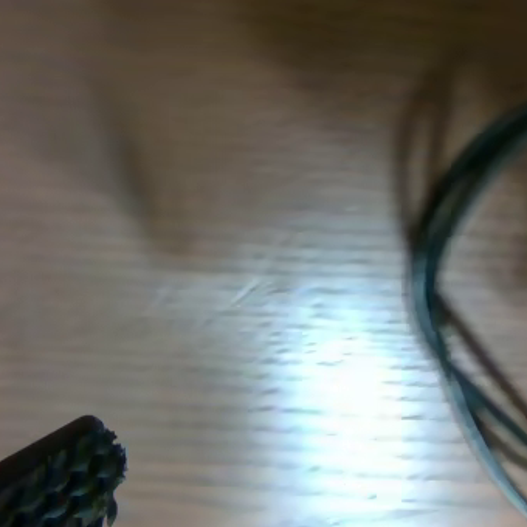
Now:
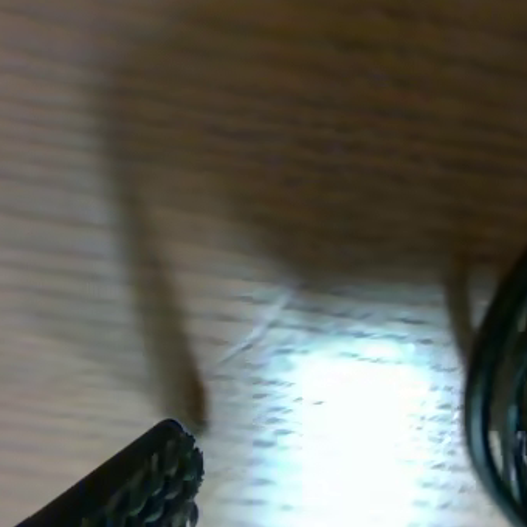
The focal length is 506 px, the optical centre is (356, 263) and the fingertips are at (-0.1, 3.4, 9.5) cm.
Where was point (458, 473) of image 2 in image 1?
[410, 371]
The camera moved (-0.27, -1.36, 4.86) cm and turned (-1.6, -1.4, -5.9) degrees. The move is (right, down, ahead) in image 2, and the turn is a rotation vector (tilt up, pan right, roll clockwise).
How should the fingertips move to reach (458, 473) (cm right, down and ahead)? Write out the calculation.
Same point in image 1: (410, 371)
Lens distortion: small
Without the rotation = (410, 371) rotated by (1.6, 1.4, 5.9) degrees = (412, 362)
Parallax in y = 362 − 473 = -111 px
Pixels from centre = 362 − 263 = 99 px
Depth = (focal length × move down − pixels from centre × move ahead) / parallax = (506 × (-1.36) − 99 × 4.86) / (-111) = (-688.16 − 481.14) / (-111) = -1169.3 / (-111) = 10.5 cm
Right of the camera = (x − centre x) × depth / focal length = (458 − 356) × 10.5 / 506 = 2.1 cm
Down from the camera = (y − centre y) × depth / focal length = (473 − 263) × 10.5 / 506 = 4.4 cm
From the fingertips = (right, down, depth) − fingertips = (2.1, 4.4, 10.5) − (-0.1, 3.4, 9.5) = (2.2, 1.0, 1.0) cm
Between the fingers? maybe
